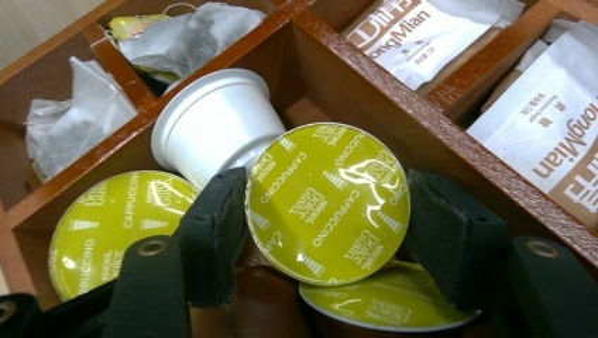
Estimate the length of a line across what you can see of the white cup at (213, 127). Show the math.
True span ≈ 4.6 cm
Opposite edges: (153, 152), (270, 105)
Span in the image = √((270 − 153)² + (152 − 105)²) = 126 px
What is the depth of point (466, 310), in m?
0.069
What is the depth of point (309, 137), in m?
0.088
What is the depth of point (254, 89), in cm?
11.2
